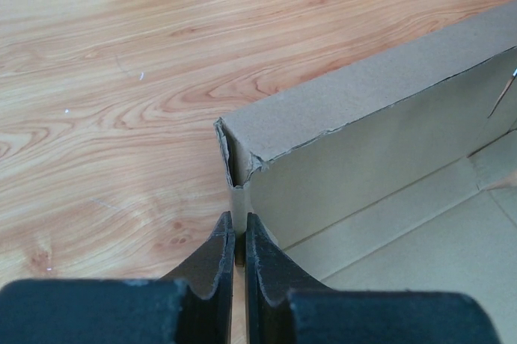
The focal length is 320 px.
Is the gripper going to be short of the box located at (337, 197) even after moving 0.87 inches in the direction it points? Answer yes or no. yes
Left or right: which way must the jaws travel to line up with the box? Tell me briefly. For the box, it's right.
